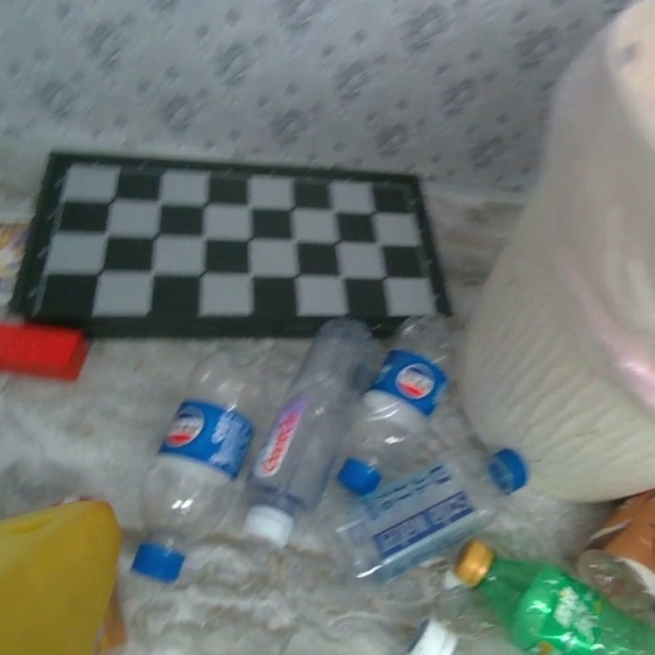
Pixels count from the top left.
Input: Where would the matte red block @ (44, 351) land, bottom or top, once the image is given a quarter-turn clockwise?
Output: Top.
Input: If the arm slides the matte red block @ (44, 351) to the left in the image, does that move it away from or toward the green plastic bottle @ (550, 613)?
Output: Away from.
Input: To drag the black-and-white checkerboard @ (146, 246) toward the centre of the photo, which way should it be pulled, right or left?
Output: Right.
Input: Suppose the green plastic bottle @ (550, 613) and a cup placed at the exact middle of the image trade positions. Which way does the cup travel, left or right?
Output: Right.
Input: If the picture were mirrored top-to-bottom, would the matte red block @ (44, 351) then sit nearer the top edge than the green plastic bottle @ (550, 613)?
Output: No.
